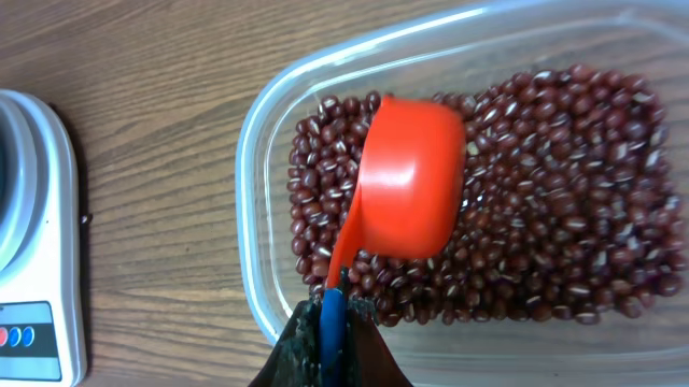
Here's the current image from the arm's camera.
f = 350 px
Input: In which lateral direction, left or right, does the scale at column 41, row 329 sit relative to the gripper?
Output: left
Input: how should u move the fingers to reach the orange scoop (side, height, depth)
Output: right: 2.7 centimeters, then up: 2.5 centimeters, then forward: 3.2 centimeters
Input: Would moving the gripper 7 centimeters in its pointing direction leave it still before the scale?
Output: yes
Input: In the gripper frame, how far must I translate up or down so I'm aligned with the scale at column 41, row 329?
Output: down: 11.3 centimeters
